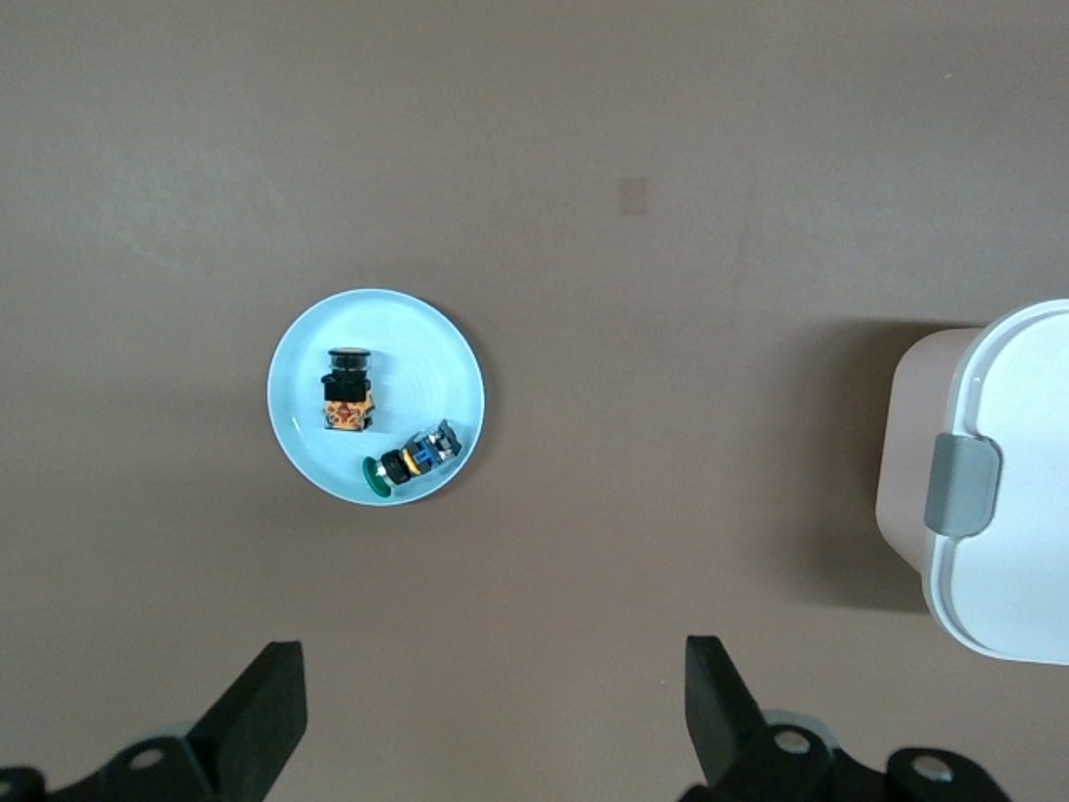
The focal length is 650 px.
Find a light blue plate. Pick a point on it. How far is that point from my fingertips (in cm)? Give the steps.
Where the fingertips would meet: pixel (499, 652), depth ≈ 16.4 cm
Light blue plate: pixel (425, 375), depth ≈ 55.4 cm
Ahead = object depth - fingertip depth = 55.4 - 16.4 = 39.0 cm
Right of the fingertips ≈ -8.8 cm
Down from the fingertips ≈ -9.0 cm
Distance = √(ahead² + right² + down²) = √(39.0² + (-8.8)² + (-9.0)²) = 41.0 cm
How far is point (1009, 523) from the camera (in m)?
0.402
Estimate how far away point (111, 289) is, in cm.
55.4
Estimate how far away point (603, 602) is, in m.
0.583
